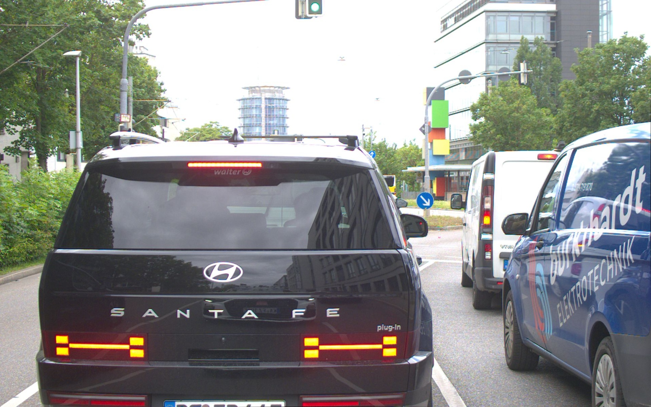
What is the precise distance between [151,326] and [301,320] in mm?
632

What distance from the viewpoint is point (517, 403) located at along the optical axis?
819cm

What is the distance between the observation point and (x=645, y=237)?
6.01 metres

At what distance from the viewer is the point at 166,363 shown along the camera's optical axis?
486 centimetres

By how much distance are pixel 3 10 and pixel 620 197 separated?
3718 cm

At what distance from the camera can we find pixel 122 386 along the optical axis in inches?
192

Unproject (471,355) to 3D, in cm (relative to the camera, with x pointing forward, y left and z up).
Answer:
(1042, -133, -139)

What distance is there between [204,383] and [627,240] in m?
2.53

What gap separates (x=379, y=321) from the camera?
4882mm

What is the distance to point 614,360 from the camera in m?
6.44

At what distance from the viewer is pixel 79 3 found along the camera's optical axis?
1863 inches

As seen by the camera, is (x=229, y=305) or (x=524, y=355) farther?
(x=524, y=355)

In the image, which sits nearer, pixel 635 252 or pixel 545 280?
pixel 635 252

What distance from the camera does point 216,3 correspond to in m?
28.6

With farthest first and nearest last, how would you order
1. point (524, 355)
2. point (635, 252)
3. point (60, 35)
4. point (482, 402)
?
point (60, 35) → point (524, 355) → point (482, 402) → point (635, 252)

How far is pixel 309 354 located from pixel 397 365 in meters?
0.39

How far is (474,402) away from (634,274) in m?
2.47

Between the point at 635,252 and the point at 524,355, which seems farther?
the point at 524,355

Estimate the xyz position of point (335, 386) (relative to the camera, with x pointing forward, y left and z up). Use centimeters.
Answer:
(493, -5, -79)

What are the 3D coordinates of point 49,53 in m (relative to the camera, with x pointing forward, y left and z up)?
(43.28, 10.19, 5.40)

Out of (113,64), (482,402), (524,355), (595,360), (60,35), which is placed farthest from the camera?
(113,64)

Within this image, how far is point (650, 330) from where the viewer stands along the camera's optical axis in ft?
18.8

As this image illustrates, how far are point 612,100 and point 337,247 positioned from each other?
209 feet
